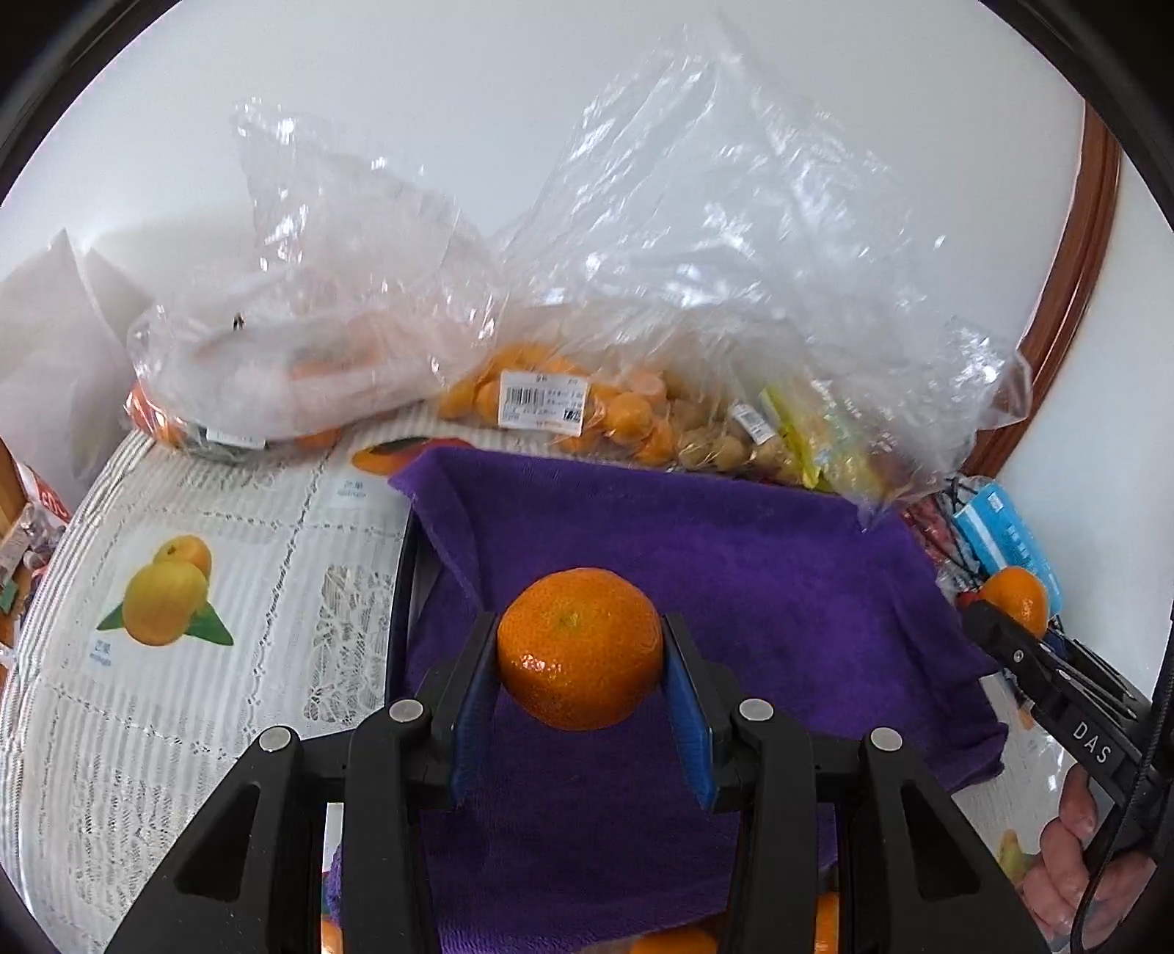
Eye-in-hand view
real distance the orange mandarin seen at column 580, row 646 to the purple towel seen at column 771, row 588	18.7cm
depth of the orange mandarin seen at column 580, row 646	9.7cm
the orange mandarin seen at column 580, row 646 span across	3.9cm
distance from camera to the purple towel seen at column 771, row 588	24.5cm
